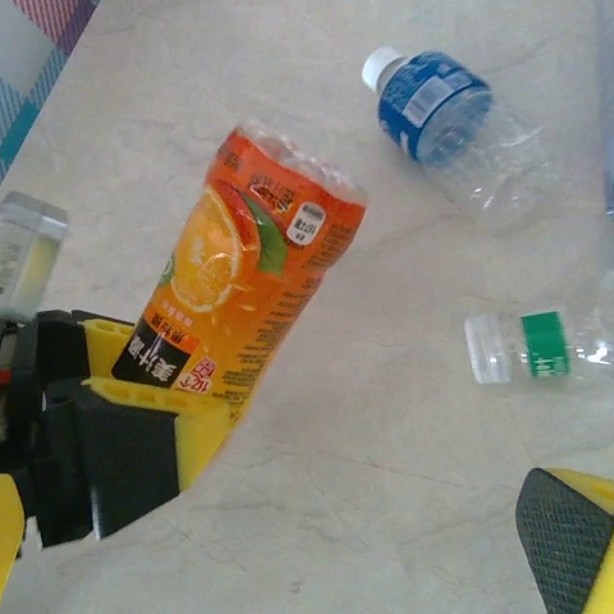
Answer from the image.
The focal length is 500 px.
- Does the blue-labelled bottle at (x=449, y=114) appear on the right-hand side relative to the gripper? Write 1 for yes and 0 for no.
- 1
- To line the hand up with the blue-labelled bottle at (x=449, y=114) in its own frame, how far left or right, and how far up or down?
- Move the gripper 11.7 cm right and 4.3 cm up.
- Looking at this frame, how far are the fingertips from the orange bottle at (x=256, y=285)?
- 10.9 cm from the fingertips.
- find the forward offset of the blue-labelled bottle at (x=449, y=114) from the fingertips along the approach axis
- 27.4 cm or so.
